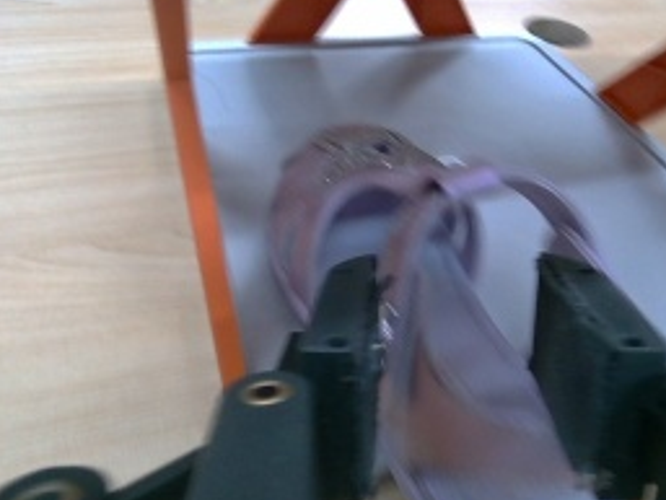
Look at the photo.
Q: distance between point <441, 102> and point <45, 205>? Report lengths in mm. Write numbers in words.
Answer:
One hundred ninety-three millimetres
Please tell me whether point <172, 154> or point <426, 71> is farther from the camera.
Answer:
Point <426, 71>
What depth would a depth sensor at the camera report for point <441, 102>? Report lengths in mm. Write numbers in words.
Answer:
Two hundred ninety-nine millimetres
